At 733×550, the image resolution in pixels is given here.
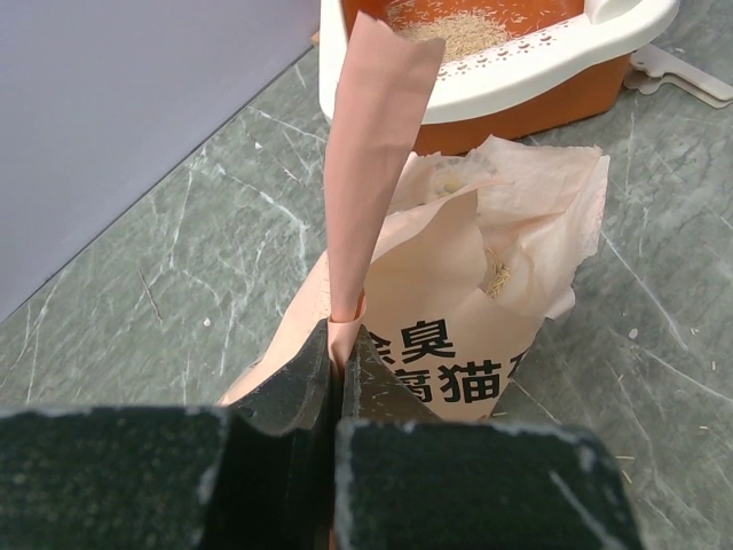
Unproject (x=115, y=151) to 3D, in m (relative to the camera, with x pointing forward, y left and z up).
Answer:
(0.616, 0.347, 0.175)

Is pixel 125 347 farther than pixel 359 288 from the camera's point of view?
Yes

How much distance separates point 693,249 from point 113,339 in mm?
584

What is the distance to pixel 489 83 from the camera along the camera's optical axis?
0.33 m

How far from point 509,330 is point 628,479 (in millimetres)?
181

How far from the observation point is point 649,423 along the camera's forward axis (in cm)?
29.1

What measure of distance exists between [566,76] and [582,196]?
0.572ft

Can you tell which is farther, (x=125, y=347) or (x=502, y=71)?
(x=125, y=347)

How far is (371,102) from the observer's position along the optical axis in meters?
0.10

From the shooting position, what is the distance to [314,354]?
11.0cm

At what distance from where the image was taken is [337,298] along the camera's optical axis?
120mm

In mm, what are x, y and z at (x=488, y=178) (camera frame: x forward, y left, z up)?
(215, -59, 48)

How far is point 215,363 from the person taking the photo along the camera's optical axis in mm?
451

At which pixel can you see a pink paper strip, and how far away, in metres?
(371,148), 0.100 metres

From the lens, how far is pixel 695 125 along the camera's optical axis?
37.6 cm

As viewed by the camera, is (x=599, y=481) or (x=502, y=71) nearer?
(x=599, y=481)

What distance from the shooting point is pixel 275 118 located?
2.007 feet

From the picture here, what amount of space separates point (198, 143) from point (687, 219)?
2.005ft
